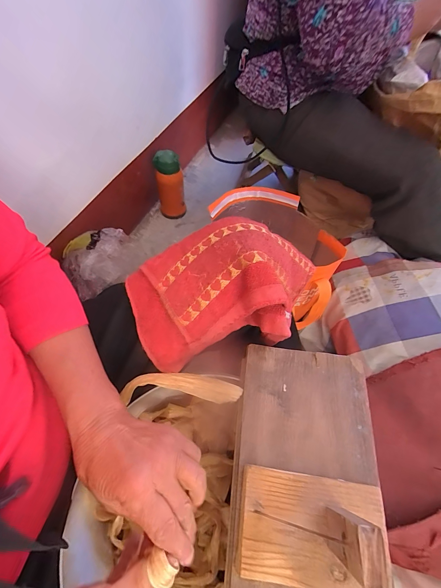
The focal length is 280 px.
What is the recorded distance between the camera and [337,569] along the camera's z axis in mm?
263

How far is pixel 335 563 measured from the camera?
0.867 feet

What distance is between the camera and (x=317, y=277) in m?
0.520

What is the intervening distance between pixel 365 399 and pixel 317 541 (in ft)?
0.539

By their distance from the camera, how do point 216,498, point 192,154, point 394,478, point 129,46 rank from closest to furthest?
1. point 216,498
2. point 394,478
3. point 129,46
4. point 192,154

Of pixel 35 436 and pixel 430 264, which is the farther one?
pixel 430 264

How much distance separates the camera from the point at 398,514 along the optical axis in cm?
47.1

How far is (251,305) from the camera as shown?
0.305 metres

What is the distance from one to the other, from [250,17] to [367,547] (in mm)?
867

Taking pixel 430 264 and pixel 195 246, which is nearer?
pixel 195 246

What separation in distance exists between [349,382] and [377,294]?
289 millimetres

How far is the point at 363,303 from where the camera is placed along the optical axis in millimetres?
595

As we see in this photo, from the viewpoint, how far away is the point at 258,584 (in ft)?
0.884

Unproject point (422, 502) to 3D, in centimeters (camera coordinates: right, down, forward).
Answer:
(33.0, 34.1, 45.9)

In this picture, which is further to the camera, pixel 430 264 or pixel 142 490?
pixel 430 264

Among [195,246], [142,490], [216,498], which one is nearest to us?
[142,490]

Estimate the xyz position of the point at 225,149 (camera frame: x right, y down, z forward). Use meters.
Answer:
(0.018, -0.565, 1.098)

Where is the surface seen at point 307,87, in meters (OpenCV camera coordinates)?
(0.185, -0.439, 0.595)

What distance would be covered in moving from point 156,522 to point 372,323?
0.515 metres

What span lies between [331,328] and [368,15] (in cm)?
56.0

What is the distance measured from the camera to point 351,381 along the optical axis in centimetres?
36.8

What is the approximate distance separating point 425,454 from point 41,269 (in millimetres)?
641

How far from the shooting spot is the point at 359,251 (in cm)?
67.5
